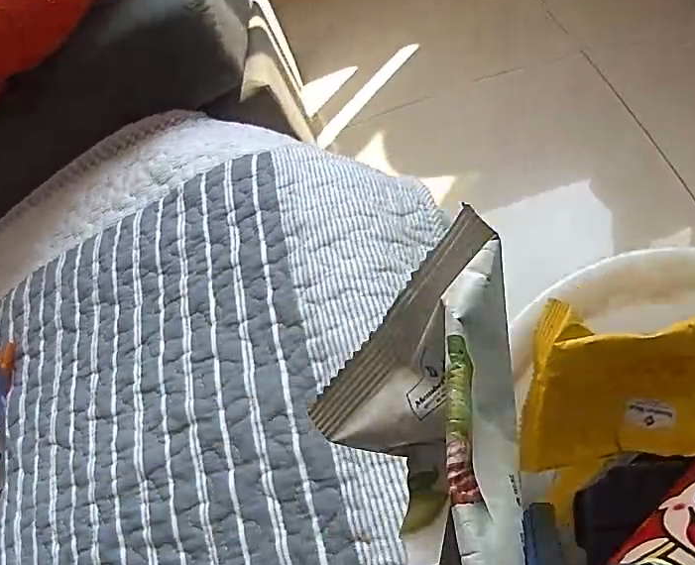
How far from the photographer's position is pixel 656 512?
8.07 inches

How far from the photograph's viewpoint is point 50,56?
55.5 centimetres

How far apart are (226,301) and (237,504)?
0.134m

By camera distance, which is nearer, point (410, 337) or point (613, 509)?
point (410, 337)

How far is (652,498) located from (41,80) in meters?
0.646

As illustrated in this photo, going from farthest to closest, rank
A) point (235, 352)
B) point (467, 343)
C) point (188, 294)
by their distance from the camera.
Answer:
point (188, 294) > point (235, 352) > point (467, 343)

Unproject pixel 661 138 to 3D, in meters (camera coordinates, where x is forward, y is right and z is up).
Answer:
(0.697, 0.391, 0.198)

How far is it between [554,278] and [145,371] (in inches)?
17.28

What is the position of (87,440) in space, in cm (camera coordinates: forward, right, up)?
(37.7, -18.0, -9.7)

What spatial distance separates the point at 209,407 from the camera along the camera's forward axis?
345 millimetres

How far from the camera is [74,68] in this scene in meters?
0.556

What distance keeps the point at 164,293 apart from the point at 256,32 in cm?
45.7

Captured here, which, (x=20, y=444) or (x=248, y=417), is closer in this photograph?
(x=248, y=417)

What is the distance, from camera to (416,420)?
0.129 m

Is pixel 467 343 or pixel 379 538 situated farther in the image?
pixel 379 538

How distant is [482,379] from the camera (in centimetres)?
10.6

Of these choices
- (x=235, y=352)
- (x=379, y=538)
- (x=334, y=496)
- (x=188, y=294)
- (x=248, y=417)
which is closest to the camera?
(x=379, y=538)

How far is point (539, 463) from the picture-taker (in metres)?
0.244

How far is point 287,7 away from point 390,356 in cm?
141.1

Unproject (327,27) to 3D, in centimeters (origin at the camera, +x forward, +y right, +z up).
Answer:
(120.6, -6.5, 53.2)

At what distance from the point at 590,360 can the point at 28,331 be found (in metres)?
0.446

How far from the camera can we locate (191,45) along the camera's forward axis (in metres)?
0.562

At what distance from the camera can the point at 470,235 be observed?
0.119 meters
